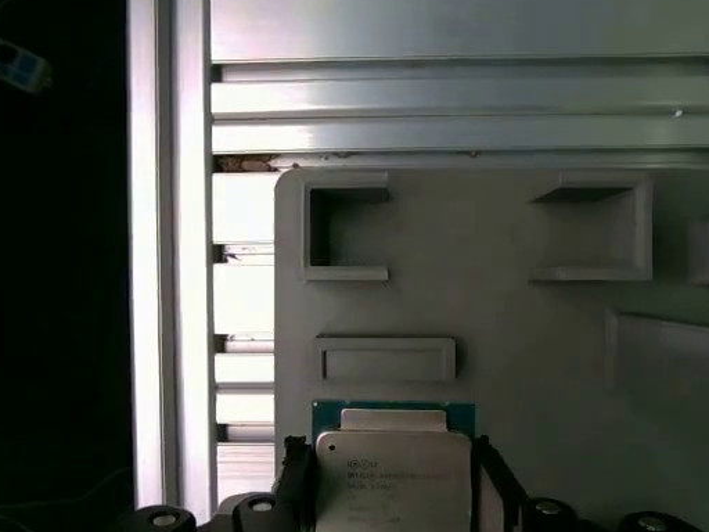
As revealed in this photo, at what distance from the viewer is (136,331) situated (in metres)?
0.243

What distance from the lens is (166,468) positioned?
0.794 feet

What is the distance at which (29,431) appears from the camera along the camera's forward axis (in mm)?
1079

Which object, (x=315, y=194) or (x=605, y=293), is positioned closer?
(x=315, y=194)

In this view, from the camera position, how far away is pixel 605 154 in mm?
239

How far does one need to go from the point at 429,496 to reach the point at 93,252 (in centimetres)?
106.9

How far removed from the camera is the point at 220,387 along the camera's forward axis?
244 millimetres

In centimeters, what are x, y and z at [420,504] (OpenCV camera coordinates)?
(1.8, 6.4, 14.5)

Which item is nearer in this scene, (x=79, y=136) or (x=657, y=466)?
(x=657, y=466)

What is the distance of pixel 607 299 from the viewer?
9.09 inches

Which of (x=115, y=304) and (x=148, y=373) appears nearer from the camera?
(x=148, y=373)

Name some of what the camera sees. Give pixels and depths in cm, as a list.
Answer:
- grey holder [540, 338]: 23.1 cm
- ribbed desk [470, 61]: 24.1 cm
- cpu [392, 502]: 14.5 cm

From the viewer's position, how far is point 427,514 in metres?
0.144

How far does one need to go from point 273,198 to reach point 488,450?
0.144m

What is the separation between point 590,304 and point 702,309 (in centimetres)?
4.8

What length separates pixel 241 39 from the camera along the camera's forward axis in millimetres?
244

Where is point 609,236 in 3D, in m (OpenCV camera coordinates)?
(0.101, -0.012, 0.215)

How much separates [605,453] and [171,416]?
19.1cm
